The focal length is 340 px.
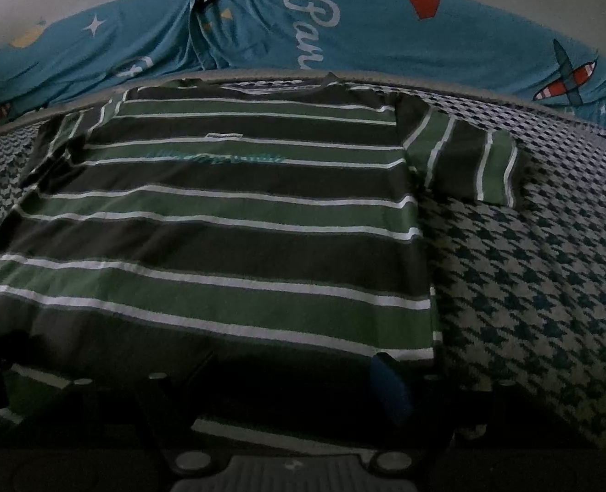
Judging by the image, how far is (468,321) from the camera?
17.5 cm

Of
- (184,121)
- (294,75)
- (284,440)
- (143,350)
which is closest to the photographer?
(284,440)

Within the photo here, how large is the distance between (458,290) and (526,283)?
0.057 m

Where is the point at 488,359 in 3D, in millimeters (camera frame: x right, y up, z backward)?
(100, -58, -157)

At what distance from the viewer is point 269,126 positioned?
32.8 cm

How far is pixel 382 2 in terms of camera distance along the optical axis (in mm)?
410

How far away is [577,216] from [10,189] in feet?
2.034

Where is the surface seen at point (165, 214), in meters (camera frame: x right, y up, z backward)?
(-0.101, 0.025, -0.238)

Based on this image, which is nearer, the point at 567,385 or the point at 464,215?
the point at 567,385

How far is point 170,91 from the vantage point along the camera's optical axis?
38.1 cm

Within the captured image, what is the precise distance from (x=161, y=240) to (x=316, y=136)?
17.6 centimetres

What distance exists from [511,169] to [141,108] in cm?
40.9

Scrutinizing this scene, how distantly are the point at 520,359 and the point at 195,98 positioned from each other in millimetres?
409

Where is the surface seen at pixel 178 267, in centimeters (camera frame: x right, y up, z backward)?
(-7.6, -1.2, -20.0)

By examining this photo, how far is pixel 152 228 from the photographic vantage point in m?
0.226

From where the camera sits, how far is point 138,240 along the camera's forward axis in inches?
8.54

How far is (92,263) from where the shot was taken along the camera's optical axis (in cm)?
20.1

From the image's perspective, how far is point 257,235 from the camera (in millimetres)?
221

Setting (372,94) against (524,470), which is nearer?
(524,470)

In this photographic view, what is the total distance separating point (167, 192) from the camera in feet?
0.839

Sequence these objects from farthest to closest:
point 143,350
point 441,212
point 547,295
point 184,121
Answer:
1. point 184,121
2. point 441,212
3. point 547,295
4. point 143,350

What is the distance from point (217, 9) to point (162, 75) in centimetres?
13.3
